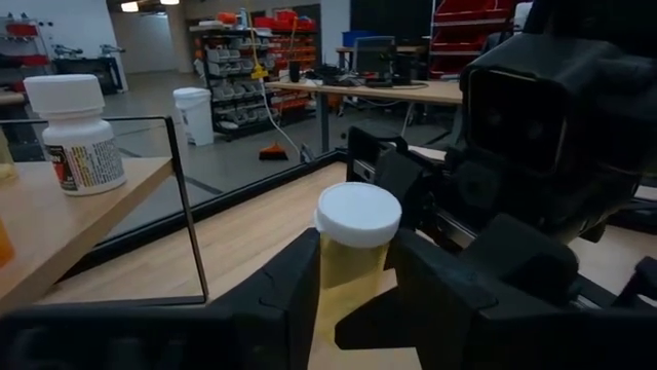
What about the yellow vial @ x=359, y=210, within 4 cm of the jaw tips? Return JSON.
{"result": true}
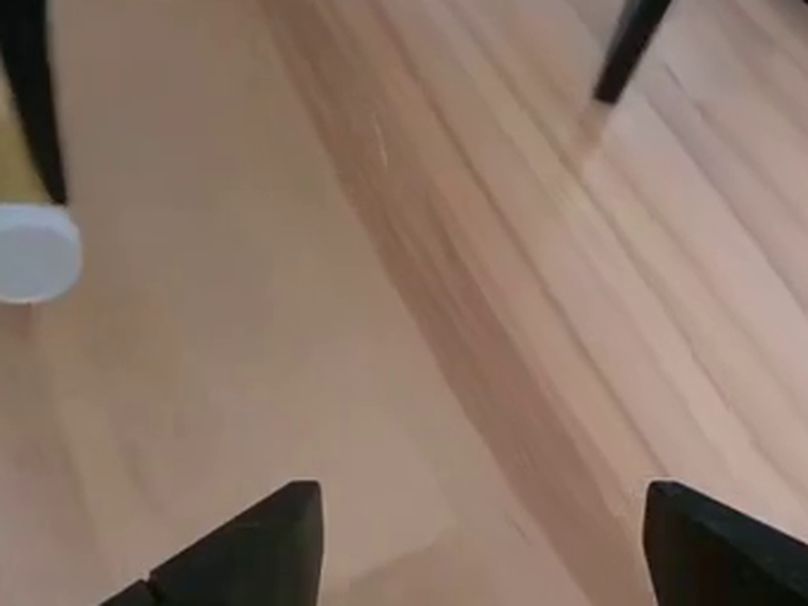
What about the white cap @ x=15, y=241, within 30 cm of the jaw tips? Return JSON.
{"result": true}
